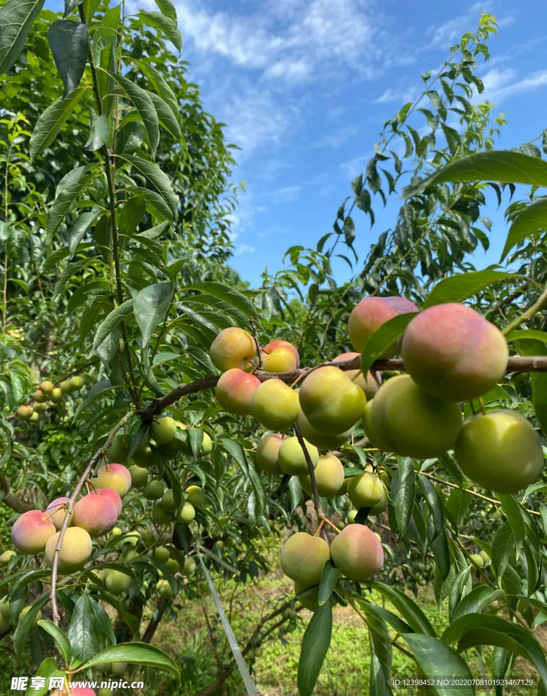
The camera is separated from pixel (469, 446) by 27.6 centimetres.
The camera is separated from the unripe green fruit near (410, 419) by 26.8 centimetres.
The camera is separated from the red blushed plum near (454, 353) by 24.4 centimetres.
